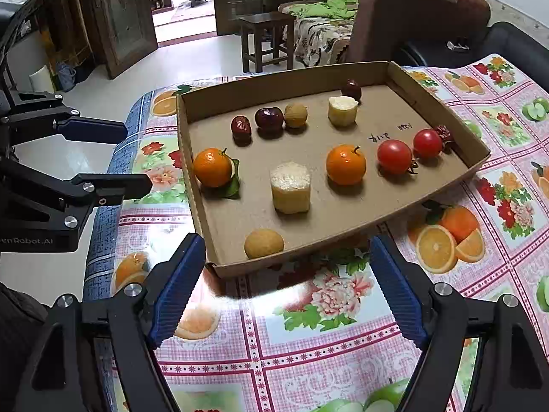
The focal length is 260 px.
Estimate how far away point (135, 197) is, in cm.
14.7
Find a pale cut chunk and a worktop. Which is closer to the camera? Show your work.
Pale cut chunk: pixel (290, 188), depth ≈ 19.1 cm
Worktop: pixel (322, 350), depth ≈ 14.2 cm
Depths: 14.2 < 19.1
Answer: worktop
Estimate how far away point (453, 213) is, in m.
0.22
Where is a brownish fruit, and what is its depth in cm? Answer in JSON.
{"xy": [295, 115], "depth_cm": 26.9}
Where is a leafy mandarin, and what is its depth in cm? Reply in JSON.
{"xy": [214, 167], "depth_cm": 20.8}
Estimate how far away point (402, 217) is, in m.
0.21
